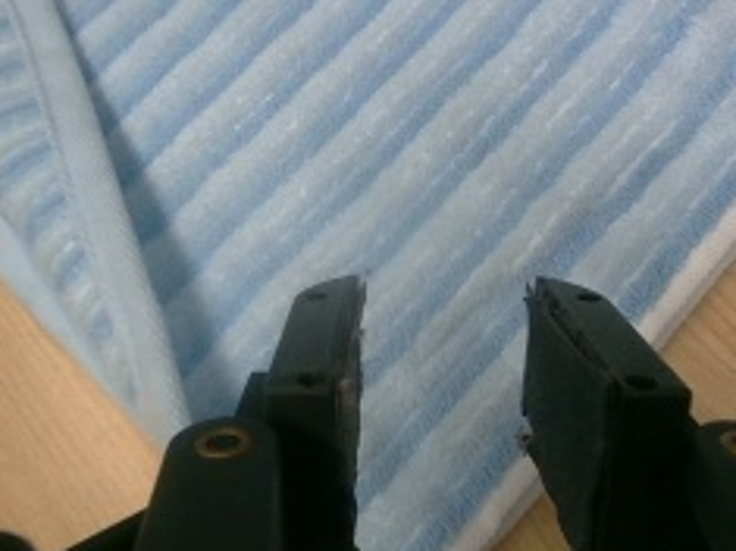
Give a pixel on the flat towel, and its distance along the optical axis in m.
(468, 133), 0.192 m
What distance is the surface at (120, 198) from the camera at, in m? Leave out the unit.
0.199
From where this photo was taken, how far away is the surface at (117, 95), in m? Leave out the unit.
0.214
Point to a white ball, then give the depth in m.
no white ball visible
